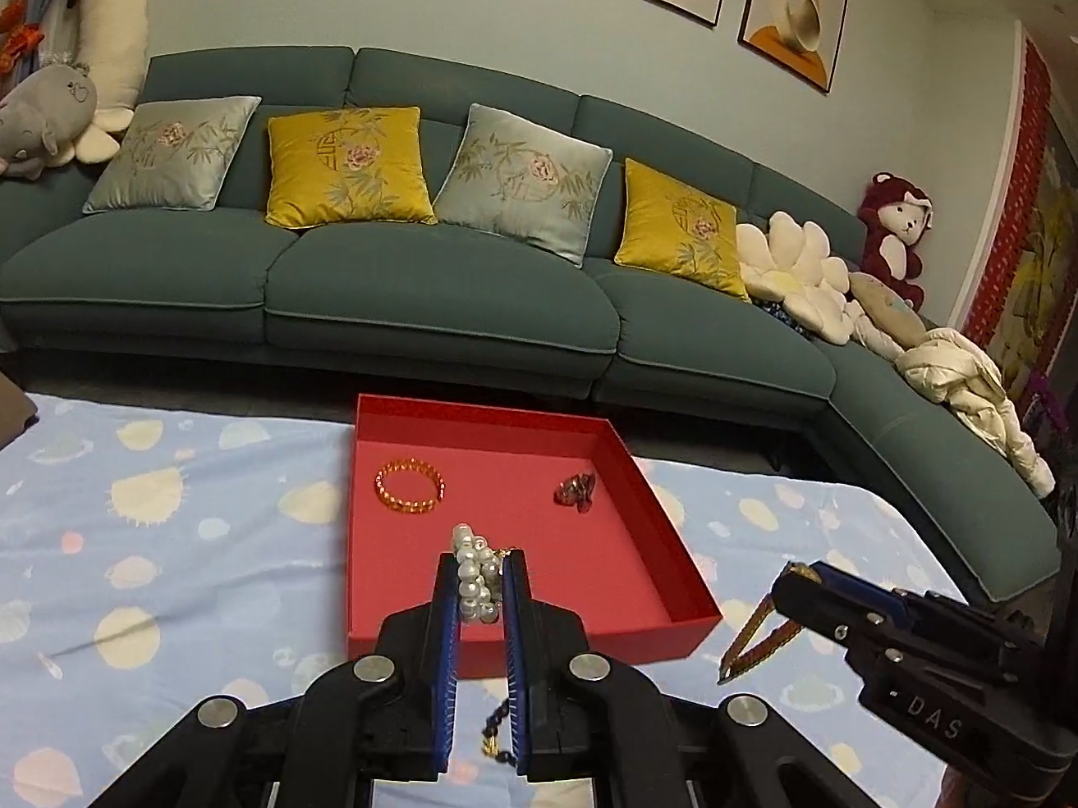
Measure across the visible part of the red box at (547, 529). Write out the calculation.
True size ≈ 25.0 cm
Edges: (349, 526), (676, 532)
Apparent size = √((676 - 349)² + (532 - 526)²) = 327 px
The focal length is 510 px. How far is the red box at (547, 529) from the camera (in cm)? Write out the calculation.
Depth = focal length × true size / apparent size = 510 × 25.0 / 327 = 39.0 cm
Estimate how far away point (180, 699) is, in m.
0.223
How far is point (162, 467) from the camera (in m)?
0.358
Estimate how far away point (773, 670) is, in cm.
32.3
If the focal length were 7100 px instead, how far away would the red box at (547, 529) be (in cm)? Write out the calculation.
Depth = focal length × true size / apparent size = 7100 × 25.0 / 327 = 542.8 cm
